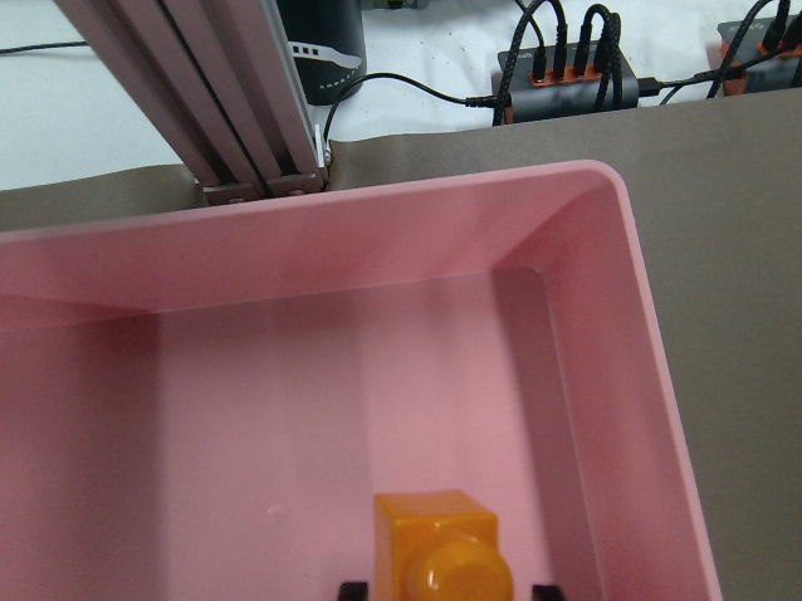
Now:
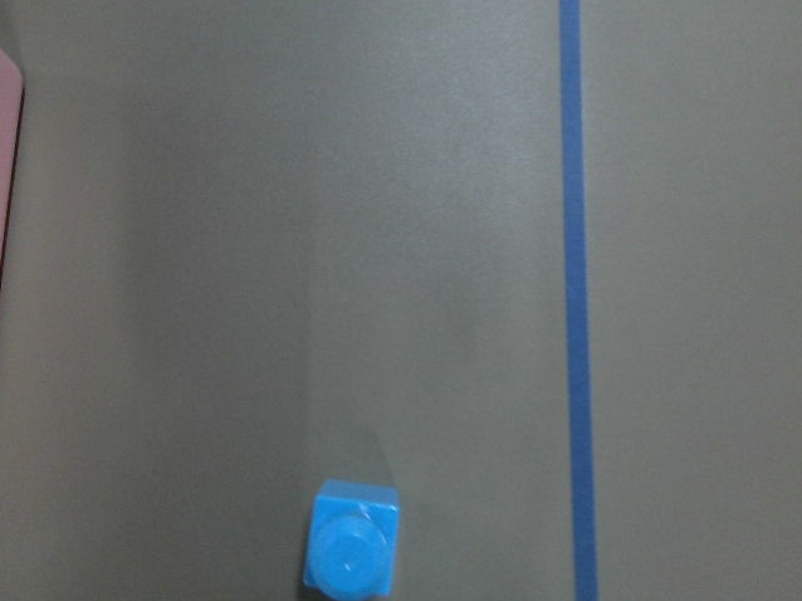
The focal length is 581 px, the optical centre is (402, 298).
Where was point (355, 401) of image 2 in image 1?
out of view
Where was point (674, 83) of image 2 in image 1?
out of view
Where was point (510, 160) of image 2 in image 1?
out of view
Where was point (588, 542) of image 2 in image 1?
out of view
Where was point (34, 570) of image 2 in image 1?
out of view
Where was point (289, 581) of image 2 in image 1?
out of view
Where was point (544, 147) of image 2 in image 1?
out of view
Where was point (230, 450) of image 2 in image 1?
out of view
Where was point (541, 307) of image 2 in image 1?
out of view
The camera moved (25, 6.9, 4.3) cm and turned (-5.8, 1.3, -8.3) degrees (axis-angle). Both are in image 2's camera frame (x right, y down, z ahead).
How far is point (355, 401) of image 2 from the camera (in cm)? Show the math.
In image 1: out of view, so can't triangulate
Depth by eye ≈ 25.5 cm
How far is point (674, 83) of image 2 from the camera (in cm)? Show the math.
In image 1: out of view, so can't triangulate
Depth by eye ≈ 28.2 cm
